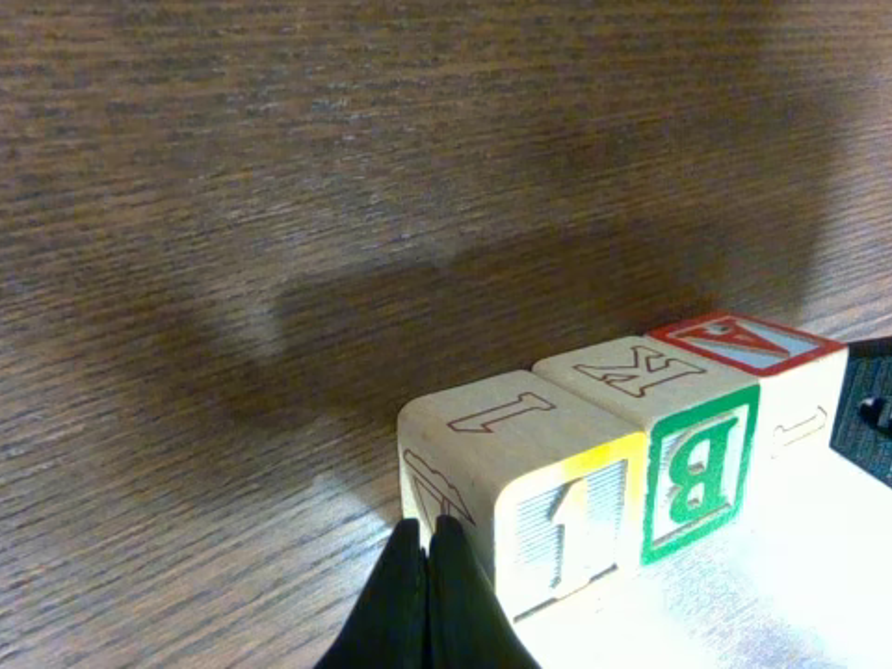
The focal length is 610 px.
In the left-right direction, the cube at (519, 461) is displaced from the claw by 1.4 cm right.
